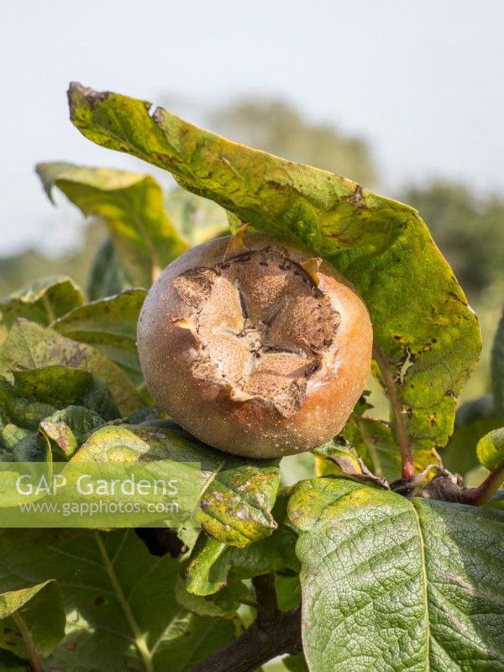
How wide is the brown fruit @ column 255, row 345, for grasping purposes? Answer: 4.6 centimeters
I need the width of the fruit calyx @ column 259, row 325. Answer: 3.1 centimeters
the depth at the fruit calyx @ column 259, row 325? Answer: 24.3 centimeters
